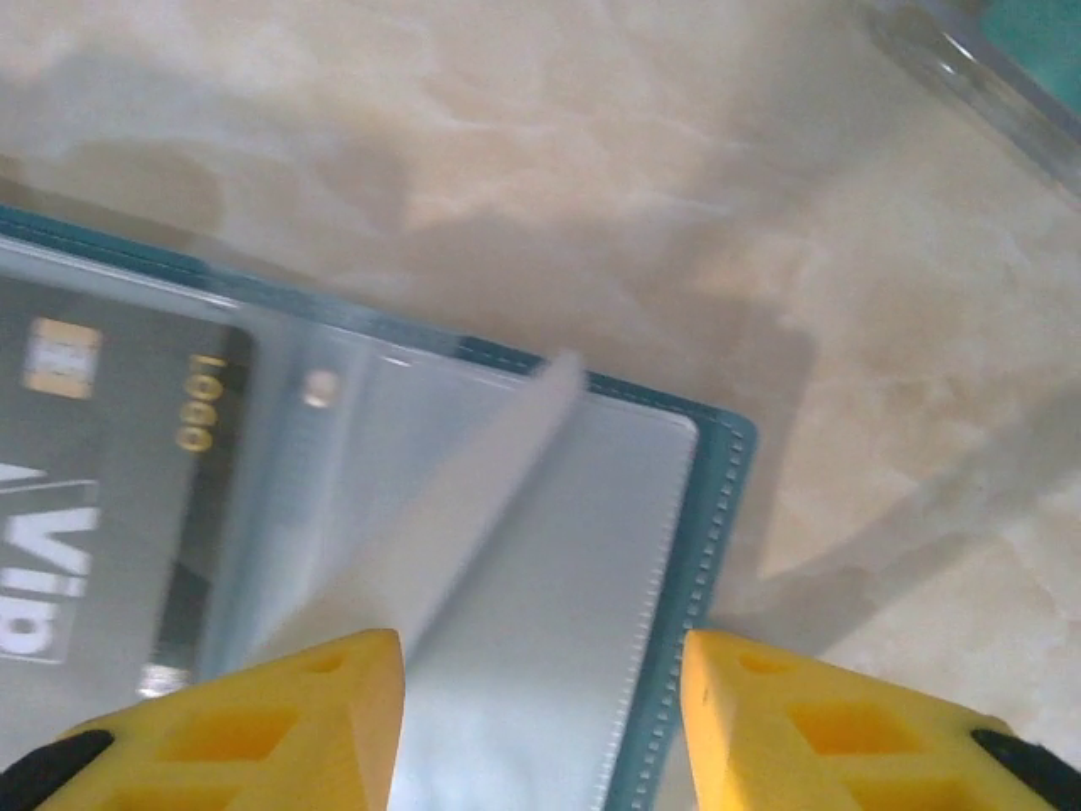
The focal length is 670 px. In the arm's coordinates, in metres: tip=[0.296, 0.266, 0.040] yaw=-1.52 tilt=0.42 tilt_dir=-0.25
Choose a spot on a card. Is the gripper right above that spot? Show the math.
Card: at (102, 490)
Spot straight below the gripper: (533, 627)
Error right in the picture ~ -0.067 m
Error up in the picture ~ 0.022 m
Picture right, in the arm's axes = (cos(yaw), sin(yaw)) = (cos(-1.52), sin(-1.52)) = (0.051, -0.999)
Picture up, in the arm's axes = (-sin(yaw), cos(yaw)) = (0.999, 0.051)
Move = error right * picture right + error up * picture up = -0.067 * (0.051, -0.999) + 0.022 * (0.999, 0.051) = (0.019, 0.068) m
New position = tip + move = (0.296, 0.266) + (0.019, 0.068) = (0.315, 0.334) m
Length of the move = sqrt(0.019**2 + 0.068**2) = 0.071 m
Lined up (within 0.02 m)? 0.071 >= 0.02, so no
